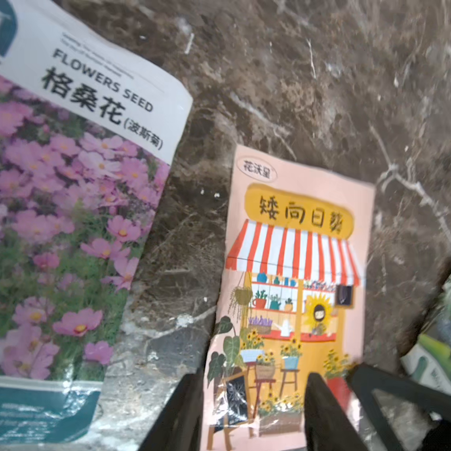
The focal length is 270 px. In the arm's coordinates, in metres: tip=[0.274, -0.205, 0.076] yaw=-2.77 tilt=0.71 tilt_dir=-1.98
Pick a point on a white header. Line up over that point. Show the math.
White header: at (111, 75)
Going straight down, the gripper lands at: (190, 334)
Error right in the picture ≈ -0.041 m
Error up in the picture ≈ 0.121 m
Picture right, in the arm's axes = (cos(yaw), sin(yaw)) = (cos(-2.77), sin(-2.77)) = (-0.932, -0.363)
Picture up, in the arm's axes = (-sin(yaw), cos(yaw)) = (0.363, -0.932)
Move = error right × picture right + error up × picture up = -0.041 × (-0.932, -0.363) + 0.121 × (0.363, -0.932) = (0.082, -0.098) m
Target = tip + move = (0.274, -0.205) + (0.082, -0.098) = (0.356, -0.303) m
Length of the move = √(0.082² + (-0.098)²) = 0.128 m
Lined up before the move (within 0.02 m)? 0.128 ≥ 0.02, so no
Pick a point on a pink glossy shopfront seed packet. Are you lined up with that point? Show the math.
Pink glossy shopfront seed packet: at (288, 288)
Going straight down, the gripper lands at: (190, 334)
Error right in the picture ≈ 0.066 m
Error up in the picture ≈ 0.020 m
Picture right, in the arm's axes = (cos(yaw), sin(yaw)) = (cos(-2.77), sin(-2.77)) = (-0.932, -0.363)
Picture up, in the arm's axes = (-sin(yaw), cos(yaw)) = (0.363, -0.932)
Move = error right × picture right + error up × picture up = 0.066 × (-0.932, -0.363) + 0.020 × (0.363, -0.932) = (-0.054, -0.043) m
Target = tip + move = (0.274, -0.205) + (-0.054, -0.043) = (0.220, -0.248) m
Length of the move = √((-0.054)² + (-0.043)²) = 0.069 m
Lined up (within 0.02 m)? 0.069 ≥ 0.02, so no
